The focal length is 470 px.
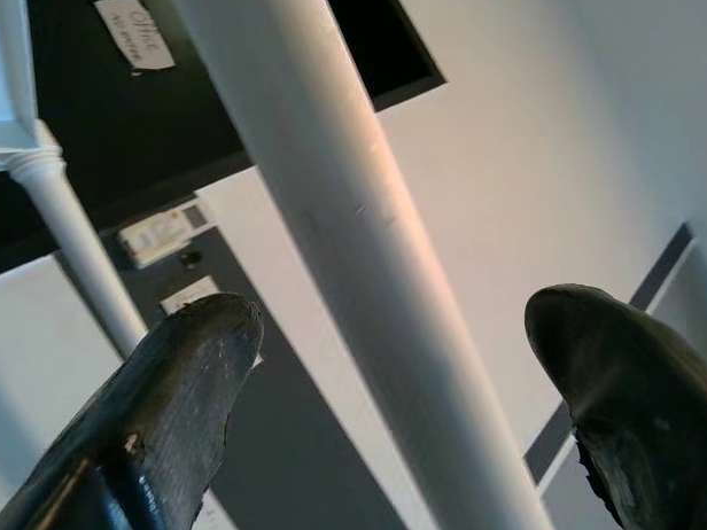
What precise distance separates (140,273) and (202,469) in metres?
0.64

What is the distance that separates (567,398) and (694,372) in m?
0.03

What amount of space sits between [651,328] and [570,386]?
0.068 feet

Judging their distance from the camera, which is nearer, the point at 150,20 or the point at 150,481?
the point at 150,481

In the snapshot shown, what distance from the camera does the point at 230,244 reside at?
72.0 centimetres

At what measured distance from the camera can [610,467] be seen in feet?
0.24

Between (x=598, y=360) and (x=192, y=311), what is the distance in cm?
7.1

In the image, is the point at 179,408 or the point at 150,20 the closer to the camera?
the point at 179,408

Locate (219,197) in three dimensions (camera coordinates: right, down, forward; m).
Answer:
(-0.210, -0.106, 0.731)

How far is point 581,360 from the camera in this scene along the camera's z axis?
3.26 inches

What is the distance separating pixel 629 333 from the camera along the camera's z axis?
72 mm

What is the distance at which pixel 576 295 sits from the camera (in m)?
0.09

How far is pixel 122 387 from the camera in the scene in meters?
0.07

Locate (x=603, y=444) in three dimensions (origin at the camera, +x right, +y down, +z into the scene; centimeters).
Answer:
(4.1, 2.9, 7.6)

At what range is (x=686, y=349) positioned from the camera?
68 mm

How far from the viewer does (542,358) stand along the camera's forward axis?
9.8 centimetres

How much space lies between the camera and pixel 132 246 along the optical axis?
2.159 ft

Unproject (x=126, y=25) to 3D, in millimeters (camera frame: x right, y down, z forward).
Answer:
(-380, -401, 773)

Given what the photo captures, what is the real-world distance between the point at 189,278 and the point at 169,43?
16.55 inches
